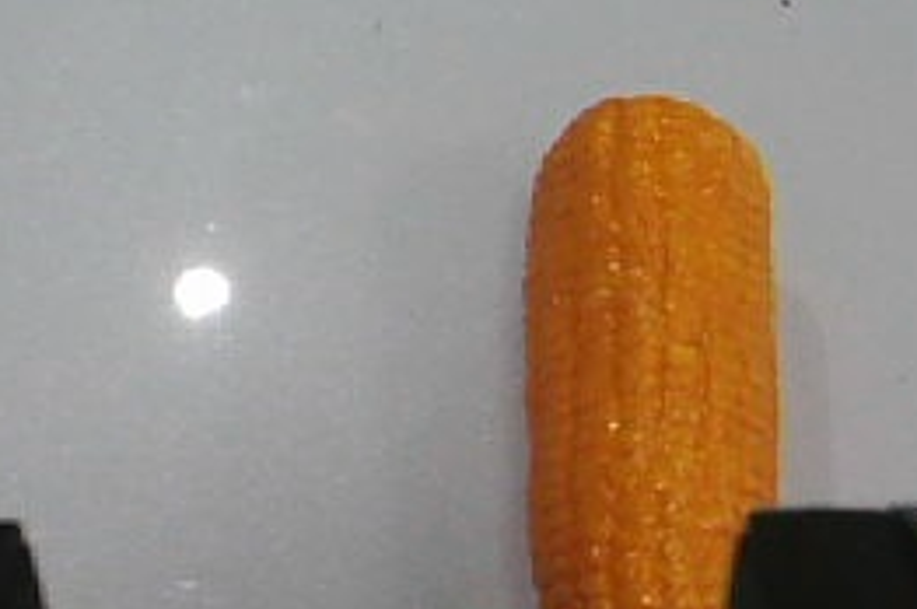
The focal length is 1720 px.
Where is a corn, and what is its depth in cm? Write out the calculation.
Pixel: (652, 397)
Endpoints: (531, 440), (776, 434)
Apparent size = √((776 − 531)² + (440 − 434)²) = 245 px
Real size ≈ 4.5 cm
Distance = focal length × real size / apparent size = 1720 × 4.5 / 245 = 31.6 cm
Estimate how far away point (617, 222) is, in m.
0.337
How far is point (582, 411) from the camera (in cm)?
32.2
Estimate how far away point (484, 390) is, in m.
0.370
